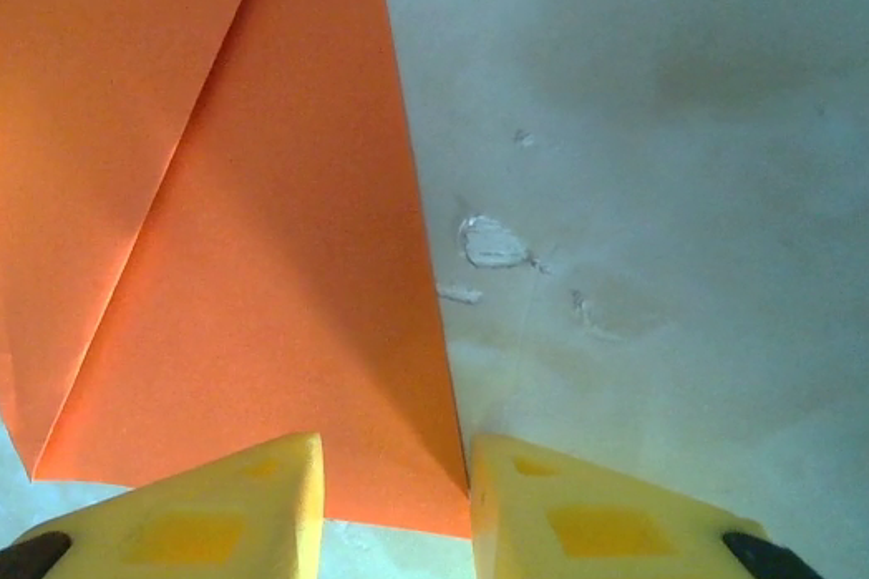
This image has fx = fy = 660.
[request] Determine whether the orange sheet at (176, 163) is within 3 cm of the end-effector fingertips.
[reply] Nope
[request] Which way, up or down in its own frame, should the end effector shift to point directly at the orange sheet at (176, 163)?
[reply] Up
